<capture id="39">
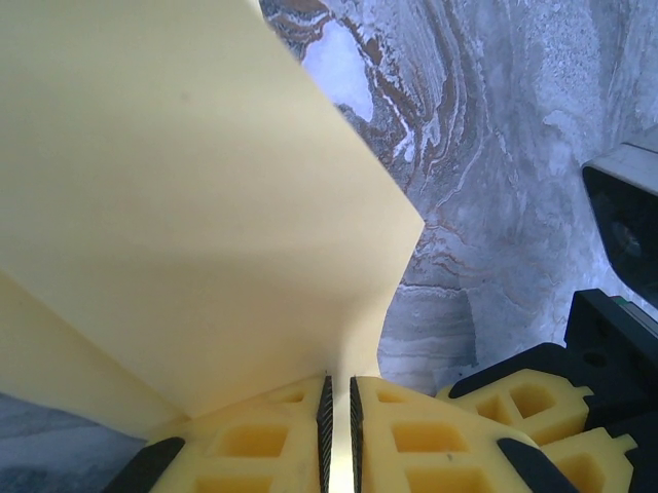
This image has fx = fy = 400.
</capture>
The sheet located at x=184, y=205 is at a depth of 2.6 in.
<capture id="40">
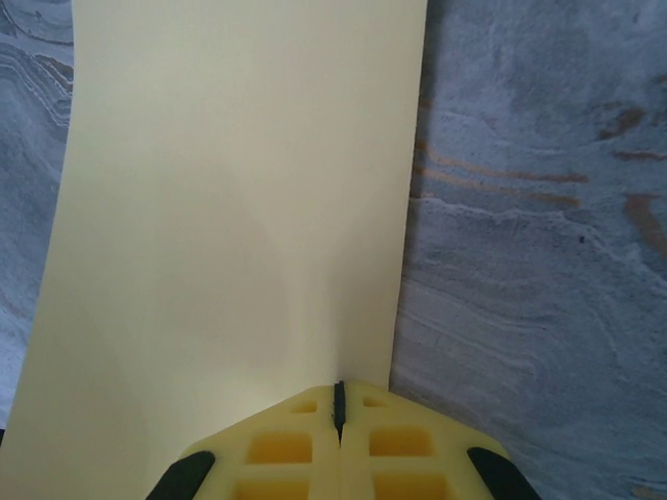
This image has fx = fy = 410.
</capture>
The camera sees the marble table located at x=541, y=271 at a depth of 2.6 in.
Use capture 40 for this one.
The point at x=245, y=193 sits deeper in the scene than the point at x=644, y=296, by 1.3 in.
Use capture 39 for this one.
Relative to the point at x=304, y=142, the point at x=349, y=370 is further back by 0.9 in.
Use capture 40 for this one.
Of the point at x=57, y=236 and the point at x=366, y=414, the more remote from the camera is the point at x=57, y=236.
